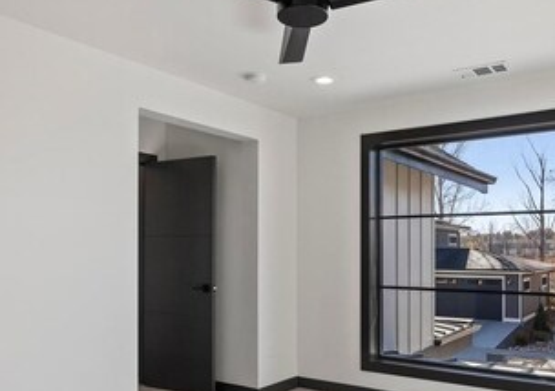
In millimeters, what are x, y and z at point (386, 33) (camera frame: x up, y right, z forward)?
(871, 610, 3219)

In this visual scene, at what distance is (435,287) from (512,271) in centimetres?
63

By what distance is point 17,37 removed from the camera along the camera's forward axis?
123 inches

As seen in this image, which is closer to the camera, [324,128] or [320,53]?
[320,53]

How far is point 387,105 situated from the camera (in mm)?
4625

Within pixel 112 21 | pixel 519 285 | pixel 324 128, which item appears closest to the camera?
pixel 112 21

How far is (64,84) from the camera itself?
3.33m

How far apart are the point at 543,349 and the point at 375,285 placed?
1401 millimetres

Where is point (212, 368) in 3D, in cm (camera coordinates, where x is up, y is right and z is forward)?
(-148, -54, 464)

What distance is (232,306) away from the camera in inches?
190

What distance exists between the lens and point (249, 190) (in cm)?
480

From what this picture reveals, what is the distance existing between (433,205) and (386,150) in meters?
0.66

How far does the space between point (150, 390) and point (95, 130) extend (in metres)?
2.57

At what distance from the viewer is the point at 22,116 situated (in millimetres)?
3116

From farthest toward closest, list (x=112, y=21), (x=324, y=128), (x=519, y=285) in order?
1. (x=324, y=128)
2. (x=519, y=285)
3. (x=112, y=21)

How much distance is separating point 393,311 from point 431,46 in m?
2.32

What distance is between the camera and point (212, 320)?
184 inches

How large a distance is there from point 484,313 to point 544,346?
1.76ft

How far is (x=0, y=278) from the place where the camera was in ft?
9.55

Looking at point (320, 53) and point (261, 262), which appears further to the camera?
point (261, 262)

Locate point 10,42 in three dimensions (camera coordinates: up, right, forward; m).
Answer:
(0.76, -1.37, 3.10)

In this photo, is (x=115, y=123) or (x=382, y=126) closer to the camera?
(x=115, y=123)

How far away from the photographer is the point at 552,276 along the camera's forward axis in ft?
13.2
